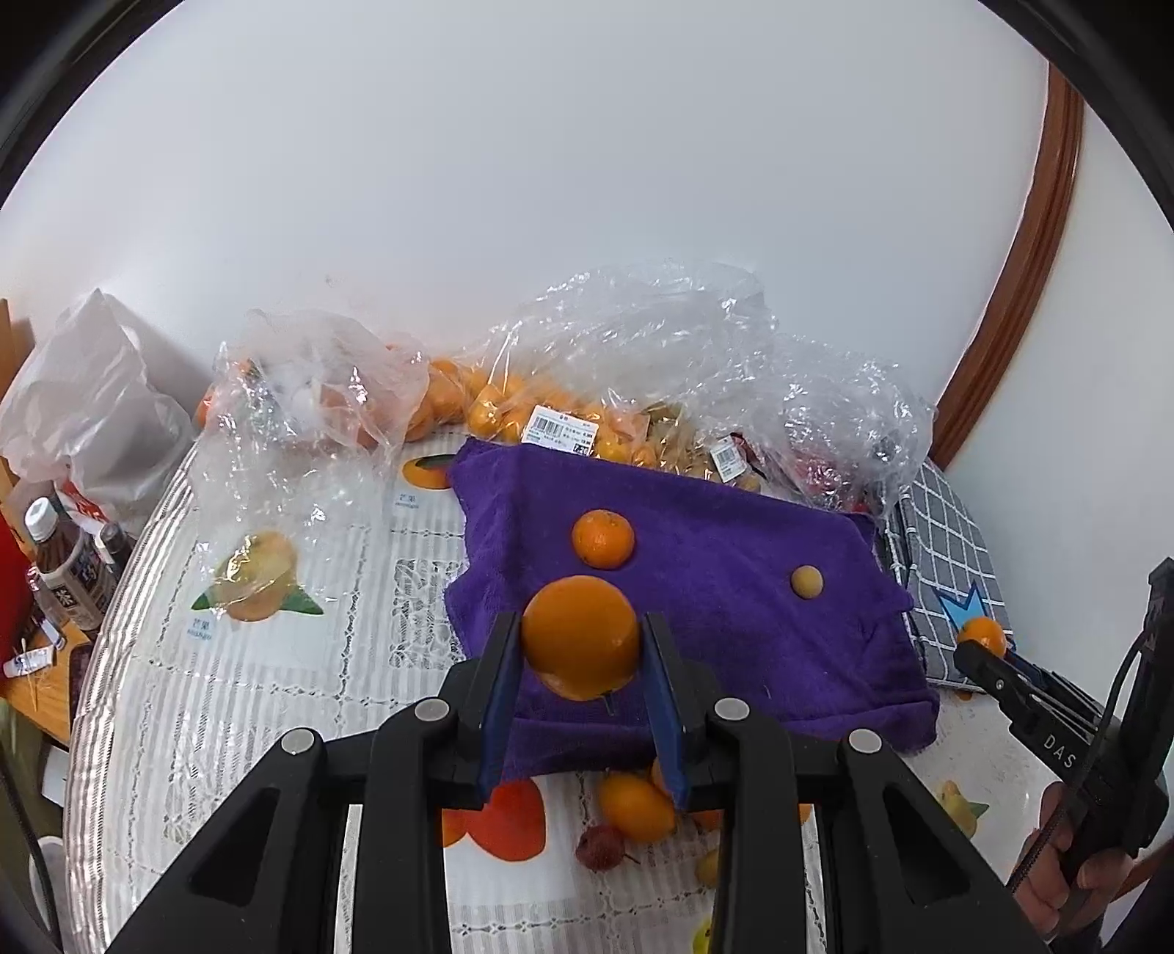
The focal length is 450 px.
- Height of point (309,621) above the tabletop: 0 mm.
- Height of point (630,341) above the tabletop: 91 mm.
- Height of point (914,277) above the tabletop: 291 mm.
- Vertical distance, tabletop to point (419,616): 0 mm.
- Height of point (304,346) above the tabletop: 87 mm.
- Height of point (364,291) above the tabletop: 84 mm.
